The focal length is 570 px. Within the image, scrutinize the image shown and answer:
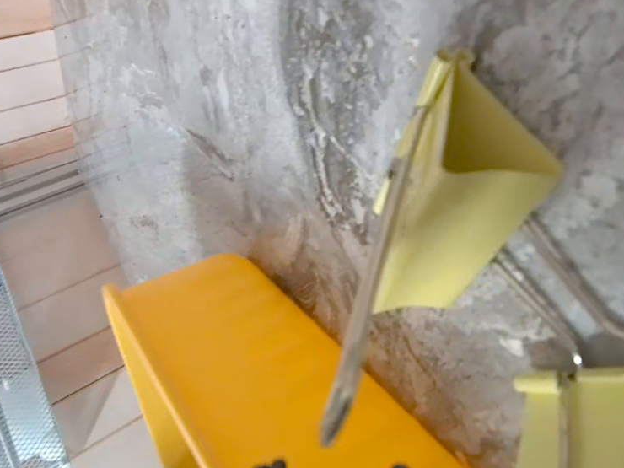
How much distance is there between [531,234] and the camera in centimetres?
11.9

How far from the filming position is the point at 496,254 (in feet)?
0.43

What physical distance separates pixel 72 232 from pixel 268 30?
29.33 inches

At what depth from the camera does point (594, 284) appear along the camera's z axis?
0.11 m

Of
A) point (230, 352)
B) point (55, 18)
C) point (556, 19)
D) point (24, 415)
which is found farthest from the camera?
point (24, 415)

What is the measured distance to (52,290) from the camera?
816 mm

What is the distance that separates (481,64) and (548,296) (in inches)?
1.92

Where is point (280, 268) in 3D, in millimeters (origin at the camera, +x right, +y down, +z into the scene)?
(-14, 13, 257)

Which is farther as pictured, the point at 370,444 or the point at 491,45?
the point at 370,444

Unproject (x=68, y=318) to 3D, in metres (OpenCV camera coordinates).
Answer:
(-0.333, 0.103, 0.809)

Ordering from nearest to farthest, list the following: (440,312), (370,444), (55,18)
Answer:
1. (440,312)
2. (370,444)
3. (55,18)

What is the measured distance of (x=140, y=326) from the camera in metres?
0.23

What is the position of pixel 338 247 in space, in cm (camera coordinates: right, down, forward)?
(0.9, 0.3, 20.0)

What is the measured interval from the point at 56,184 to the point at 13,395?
28.8cm

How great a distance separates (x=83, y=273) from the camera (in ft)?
2.73

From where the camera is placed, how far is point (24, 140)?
0.75 m

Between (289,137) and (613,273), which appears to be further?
(289,137)

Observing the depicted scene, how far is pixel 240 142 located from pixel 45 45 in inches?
19.16

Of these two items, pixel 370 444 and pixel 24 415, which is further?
pixel 24 415

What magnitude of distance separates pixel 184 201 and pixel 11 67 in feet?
1.30

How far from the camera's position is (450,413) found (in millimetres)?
177

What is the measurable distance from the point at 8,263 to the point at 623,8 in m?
0.87

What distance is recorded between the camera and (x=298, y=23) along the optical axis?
165mm
